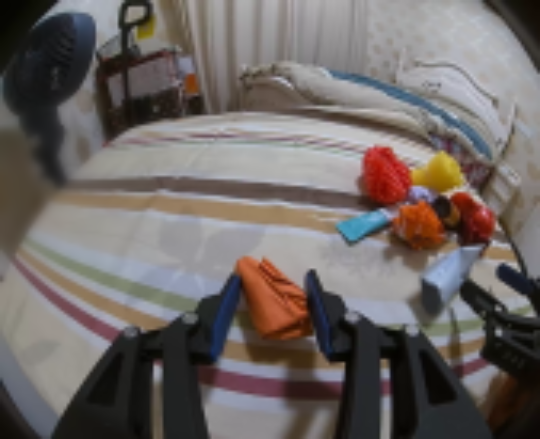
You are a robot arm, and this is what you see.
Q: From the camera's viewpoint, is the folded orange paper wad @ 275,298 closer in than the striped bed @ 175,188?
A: Yes
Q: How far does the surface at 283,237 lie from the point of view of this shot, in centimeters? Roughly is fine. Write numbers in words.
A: Seventeen centimetres
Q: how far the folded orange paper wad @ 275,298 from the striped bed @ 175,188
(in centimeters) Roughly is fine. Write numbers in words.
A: Seventeen centimetres
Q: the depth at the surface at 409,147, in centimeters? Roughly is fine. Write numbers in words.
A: Thirty-two centimetres
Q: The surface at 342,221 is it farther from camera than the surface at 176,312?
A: Yes
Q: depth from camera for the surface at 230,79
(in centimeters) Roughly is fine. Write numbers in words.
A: One hundred forty-eight centimetres
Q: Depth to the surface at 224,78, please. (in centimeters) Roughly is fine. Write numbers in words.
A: One hundred forty-six centimetres
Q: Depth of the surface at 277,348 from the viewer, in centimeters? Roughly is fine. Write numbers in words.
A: Eleven centimetres
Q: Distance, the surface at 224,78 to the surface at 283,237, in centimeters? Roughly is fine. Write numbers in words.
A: One hundred ninety-one centimetres
